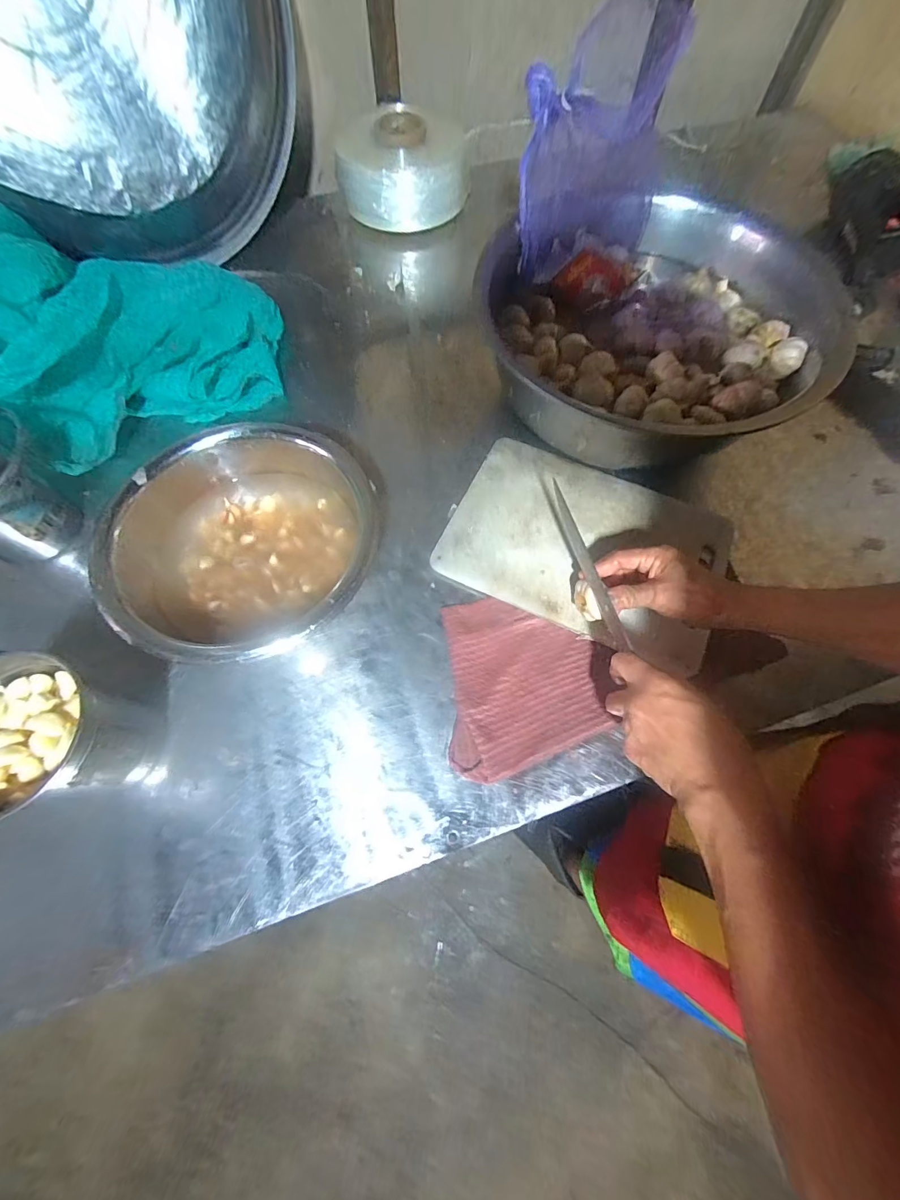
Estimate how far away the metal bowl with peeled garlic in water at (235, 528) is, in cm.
49.7
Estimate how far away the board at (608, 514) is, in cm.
54.1
